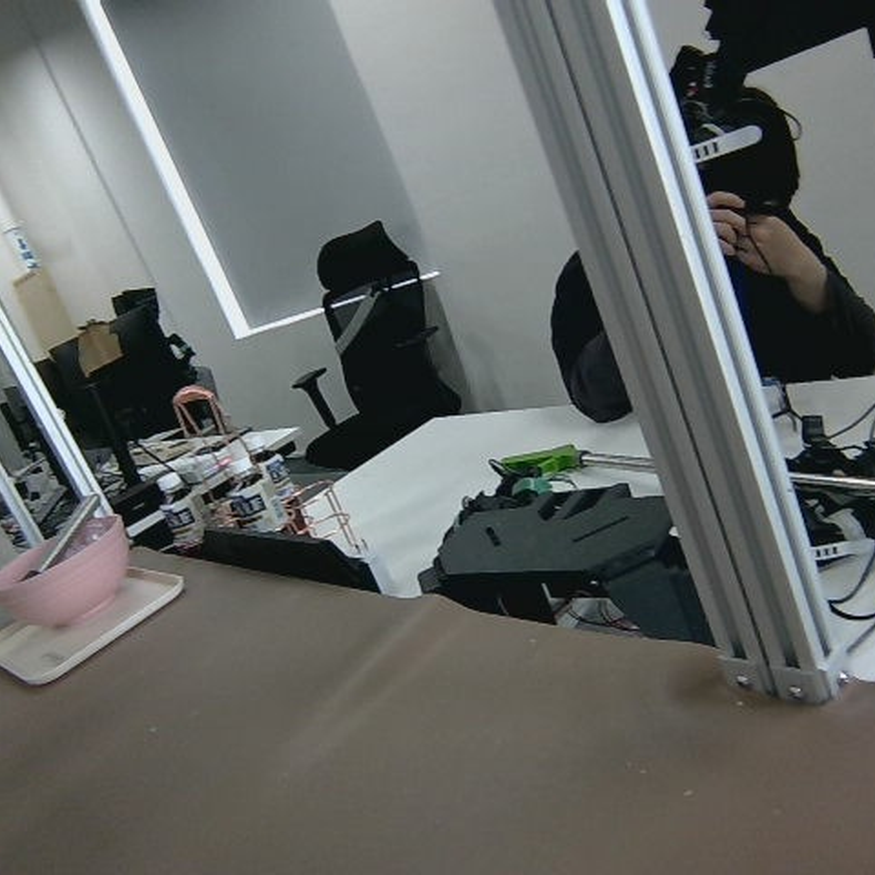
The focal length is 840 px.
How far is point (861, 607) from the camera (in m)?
0.70
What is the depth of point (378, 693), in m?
0.69
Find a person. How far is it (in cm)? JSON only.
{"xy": [788, 308], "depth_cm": 138.1}
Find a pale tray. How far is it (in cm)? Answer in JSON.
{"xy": [92, 627], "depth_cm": 111.4}
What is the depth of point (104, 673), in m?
0.96
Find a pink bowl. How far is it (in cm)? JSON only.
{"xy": [53, 569], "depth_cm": 110.1}
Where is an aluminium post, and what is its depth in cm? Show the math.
Position in the image: (664, 365)
Edge pixels: (618, 366), (744, 323)
Apparent span = sqrt((744 - 618)^2 + (366 - 323)^2) = 133 px
True span ≈ 6.8 cm
Distance = focal length * true span / apparent span = 840 * 6.8 / 133 = 42.9 cm
